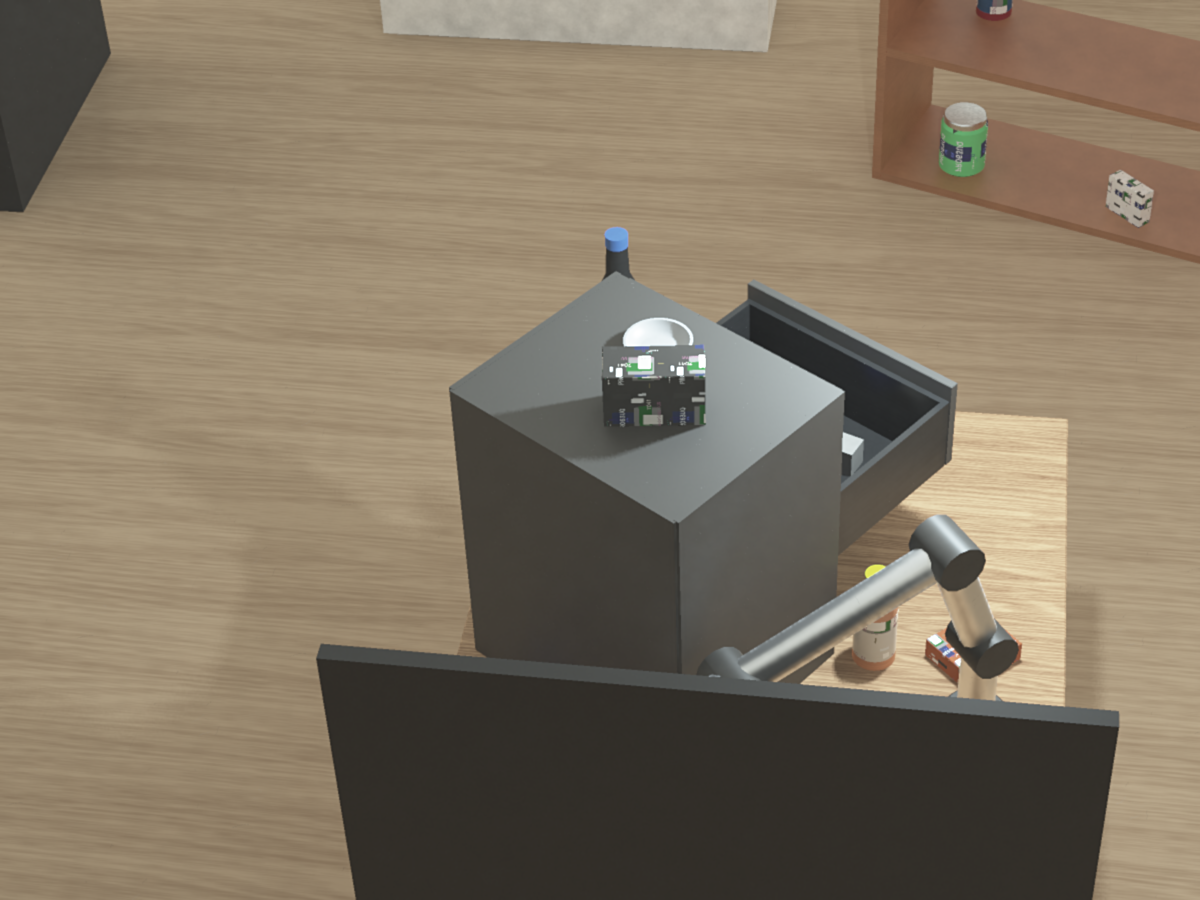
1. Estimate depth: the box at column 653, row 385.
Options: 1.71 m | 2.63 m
2.63 m
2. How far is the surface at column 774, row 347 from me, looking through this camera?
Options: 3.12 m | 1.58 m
3.12 m
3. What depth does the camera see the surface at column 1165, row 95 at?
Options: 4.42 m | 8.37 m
4.42 m
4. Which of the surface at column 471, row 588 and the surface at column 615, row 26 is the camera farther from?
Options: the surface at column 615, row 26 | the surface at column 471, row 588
the surface at column 615, row 26
